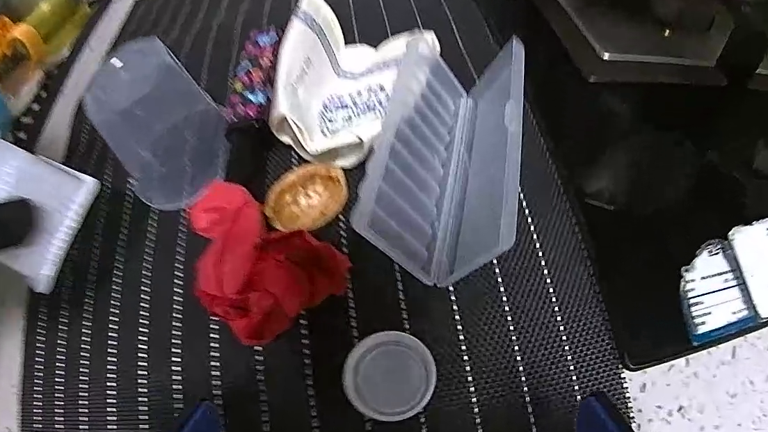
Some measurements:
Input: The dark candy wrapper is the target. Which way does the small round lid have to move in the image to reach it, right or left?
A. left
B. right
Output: A
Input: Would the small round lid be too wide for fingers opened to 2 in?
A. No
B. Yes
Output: A
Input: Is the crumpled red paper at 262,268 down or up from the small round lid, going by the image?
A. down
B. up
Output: B
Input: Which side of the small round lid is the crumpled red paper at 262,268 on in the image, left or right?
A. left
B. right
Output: A
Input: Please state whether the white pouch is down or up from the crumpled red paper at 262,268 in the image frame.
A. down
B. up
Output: B
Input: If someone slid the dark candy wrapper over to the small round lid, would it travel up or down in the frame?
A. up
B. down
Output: B
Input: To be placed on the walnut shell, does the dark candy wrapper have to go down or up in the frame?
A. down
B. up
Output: A
